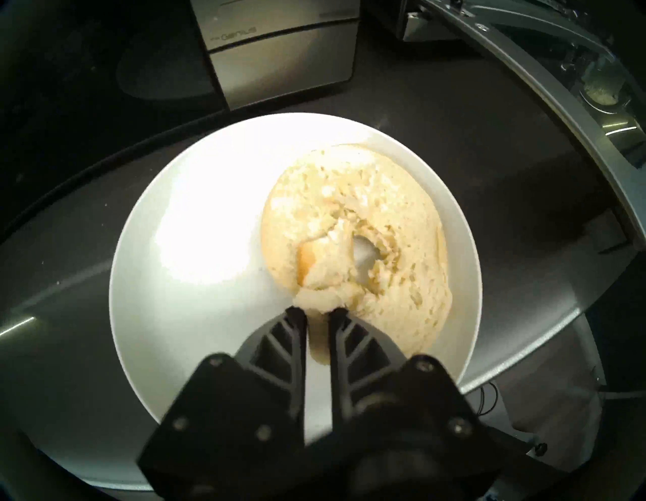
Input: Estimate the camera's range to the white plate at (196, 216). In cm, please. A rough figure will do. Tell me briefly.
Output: The estimated depth of the white plate at (196, 216) from the camera is 13 centimeters.
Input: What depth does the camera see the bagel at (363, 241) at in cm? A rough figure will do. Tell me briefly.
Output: Looking through the camera, the bagel at (363, 241) is about 14 centimeters away.
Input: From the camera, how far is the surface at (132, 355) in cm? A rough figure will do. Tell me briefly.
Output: The camera is separated from the surface at (132, 355) by 11 centimeters.
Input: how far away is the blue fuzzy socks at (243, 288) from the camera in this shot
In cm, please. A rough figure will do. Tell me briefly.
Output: This photo doesn't show any blue fuzzy socks.
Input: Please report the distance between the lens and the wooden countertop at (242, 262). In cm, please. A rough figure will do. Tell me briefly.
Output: I can't tell, because I don't see any wooden countertop.
